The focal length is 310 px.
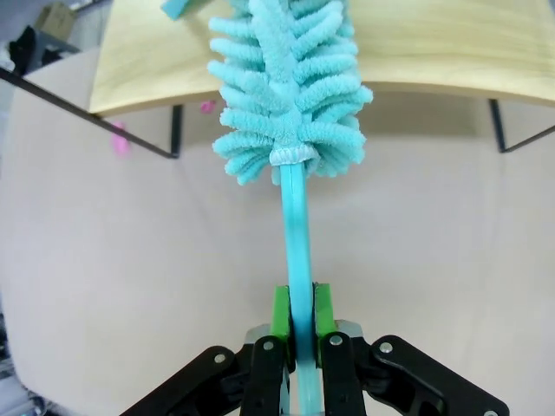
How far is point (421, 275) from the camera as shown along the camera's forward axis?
315 millimetres

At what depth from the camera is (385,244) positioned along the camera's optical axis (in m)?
0.323

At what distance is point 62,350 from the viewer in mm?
369

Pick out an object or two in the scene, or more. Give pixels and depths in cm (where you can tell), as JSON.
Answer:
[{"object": "teal fluffy duster", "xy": [290, 86], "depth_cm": 12.5}, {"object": "teal scrap", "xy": [179, 6]}]

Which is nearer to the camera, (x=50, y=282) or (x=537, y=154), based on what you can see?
(x=537, y=154)

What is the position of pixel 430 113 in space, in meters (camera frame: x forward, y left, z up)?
(0.326, -0.174, 0.117)

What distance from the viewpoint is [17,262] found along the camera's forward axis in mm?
388

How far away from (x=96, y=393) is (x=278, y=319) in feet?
1.406

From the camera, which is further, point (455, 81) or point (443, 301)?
point (443, 301)

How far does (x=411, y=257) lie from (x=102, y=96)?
1.080ft

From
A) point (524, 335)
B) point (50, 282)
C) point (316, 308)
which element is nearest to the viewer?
point (316, 308)

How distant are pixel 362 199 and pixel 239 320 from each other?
19.0 centimetres

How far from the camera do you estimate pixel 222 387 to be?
0.095 metres

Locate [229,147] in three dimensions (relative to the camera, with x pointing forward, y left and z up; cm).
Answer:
(13.4, 2.2, 2.9)

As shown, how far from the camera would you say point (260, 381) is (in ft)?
0.282

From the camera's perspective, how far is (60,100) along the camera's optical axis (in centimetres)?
17.2

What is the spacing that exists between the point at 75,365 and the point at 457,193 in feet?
1.870

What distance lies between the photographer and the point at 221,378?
0.094m
